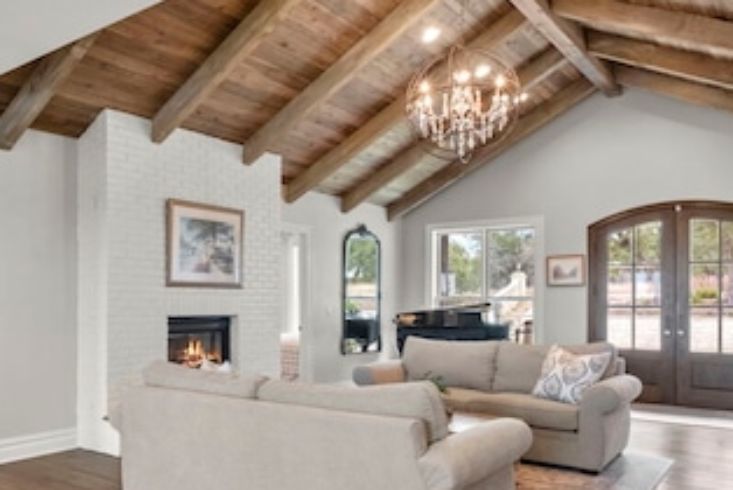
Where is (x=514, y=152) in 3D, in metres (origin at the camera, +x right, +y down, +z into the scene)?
(1.85, -1.15, 8.76)

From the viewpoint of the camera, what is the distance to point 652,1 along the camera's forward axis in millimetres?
5532

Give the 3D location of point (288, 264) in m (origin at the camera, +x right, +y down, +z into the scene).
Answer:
(-1.08, 0.29, 8.55)

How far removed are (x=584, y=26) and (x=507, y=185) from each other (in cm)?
242

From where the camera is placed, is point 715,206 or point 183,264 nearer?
point 183,264

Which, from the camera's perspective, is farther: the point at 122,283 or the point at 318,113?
the point at 318,113

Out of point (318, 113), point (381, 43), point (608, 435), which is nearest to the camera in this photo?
point (608, 435)

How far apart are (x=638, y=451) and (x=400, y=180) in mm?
4680

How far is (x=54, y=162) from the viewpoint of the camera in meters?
5.27

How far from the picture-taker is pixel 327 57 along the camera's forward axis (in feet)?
19.2

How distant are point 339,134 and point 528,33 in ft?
6.96

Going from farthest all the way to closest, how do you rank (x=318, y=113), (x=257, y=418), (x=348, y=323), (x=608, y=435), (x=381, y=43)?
(x=348, y=323)
(x=318, y=113)
(x=381, y=43)
(x=608, y=435)
(x=257, y=418)

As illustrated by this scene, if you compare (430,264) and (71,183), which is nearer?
(71,183)

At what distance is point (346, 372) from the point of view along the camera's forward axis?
8769 mm

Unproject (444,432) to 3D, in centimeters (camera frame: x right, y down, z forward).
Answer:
(33, 83, 280)

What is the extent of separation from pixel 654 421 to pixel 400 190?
4304 mm

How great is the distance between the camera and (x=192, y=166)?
594 centimetres

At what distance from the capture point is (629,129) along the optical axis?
319 inches

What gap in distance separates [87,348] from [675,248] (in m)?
6.45

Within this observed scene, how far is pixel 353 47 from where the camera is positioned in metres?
5.74

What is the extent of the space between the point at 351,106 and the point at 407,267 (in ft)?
10.9

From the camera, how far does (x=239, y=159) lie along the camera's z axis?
6481 mm

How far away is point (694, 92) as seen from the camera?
749 centimetres
